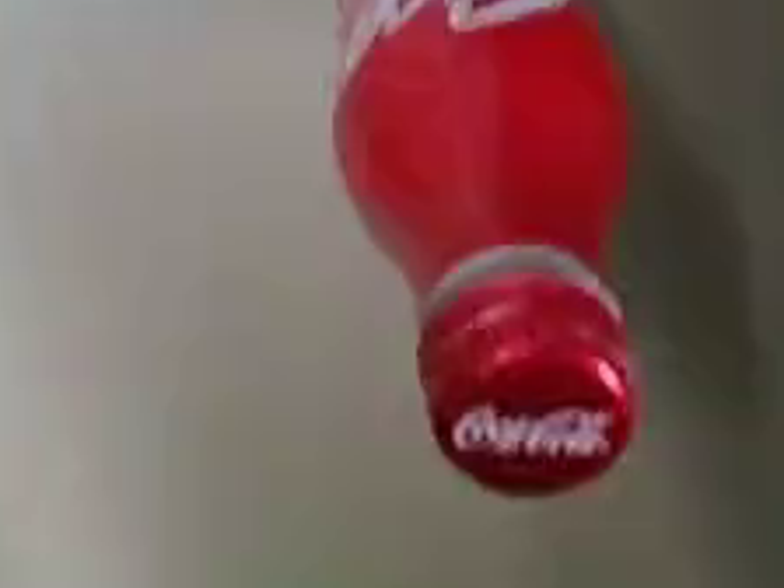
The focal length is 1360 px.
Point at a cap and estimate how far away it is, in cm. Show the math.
Position in the image: (526, 355)
Edge pixels: (506, 273), (550, 493)
Apparent size = √((550 - 506)² + (493 - 273)²) = 224 px
Physical size ≈ 3.0 cm
Distance from the camera = focal length × physical size / apparent size = 1360 × 3.0 / 224 = 18.2 cm
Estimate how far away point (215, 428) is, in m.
0.415
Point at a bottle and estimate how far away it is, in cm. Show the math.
Position in the image: (481, 103)
Edge pixels: (342, 159), (629, 152)
Apparent size = √((629 - 342)² + (159 - 152)²) = 287 px
Physical size ≈ 4.8 cm
Distance from the camera = focal length × physical size / apparent size = 1360 × 4.8 / 287 = 22.7 cm
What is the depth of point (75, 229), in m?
0.376
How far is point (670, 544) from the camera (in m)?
0.444
